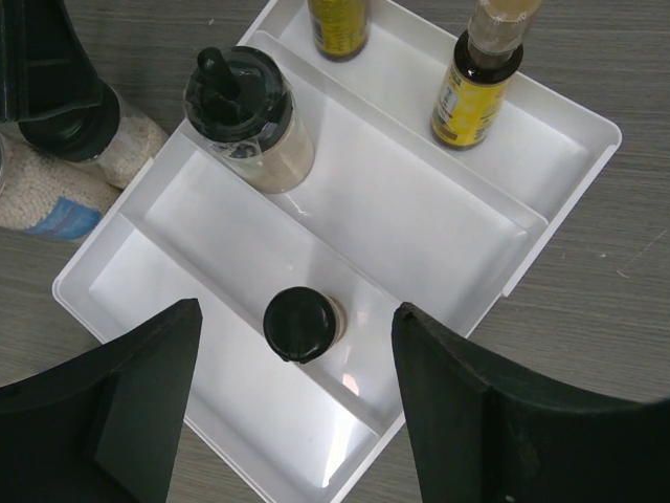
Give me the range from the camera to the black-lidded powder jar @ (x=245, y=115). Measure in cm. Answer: 26.1 cm
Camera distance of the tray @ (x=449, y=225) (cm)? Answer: 35.1 cm
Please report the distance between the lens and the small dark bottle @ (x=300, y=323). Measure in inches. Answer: 9.7 in
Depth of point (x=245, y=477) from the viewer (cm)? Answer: 30.7 cm
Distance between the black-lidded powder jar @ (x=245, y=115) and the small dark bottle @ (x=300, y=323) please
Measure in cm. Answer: 12.4 cm
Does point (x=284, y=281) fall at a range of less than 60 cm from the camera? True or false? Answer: True
